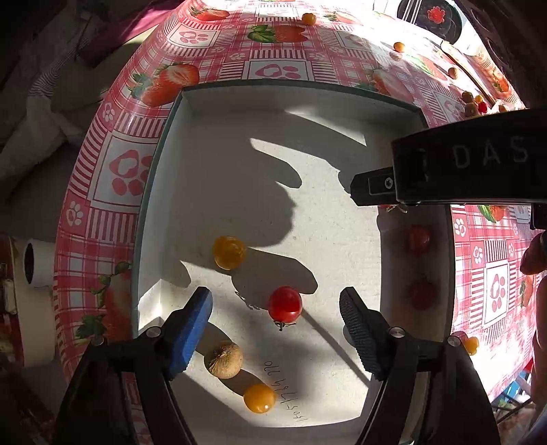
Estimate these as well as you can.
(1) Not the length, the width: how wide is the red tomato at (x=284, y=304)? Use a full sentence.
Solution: The red tomato at (x=284, y=304) is roughly 2.2 centimeters across.
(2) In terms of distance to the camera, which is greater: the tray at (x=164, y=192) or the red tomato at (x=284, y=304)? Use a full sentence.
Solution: Of the tray at (x=164, y=192) and the red tomato at (x=284, y=304), the one sitting further away is the tray.
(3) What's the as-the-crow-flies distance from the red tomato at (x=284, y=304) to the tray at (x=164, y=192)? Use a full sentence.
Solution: As the crow flies, the red tomato at (x=284, y=304) to the tray at (x=164, y=192) is 11.6 centimeters.
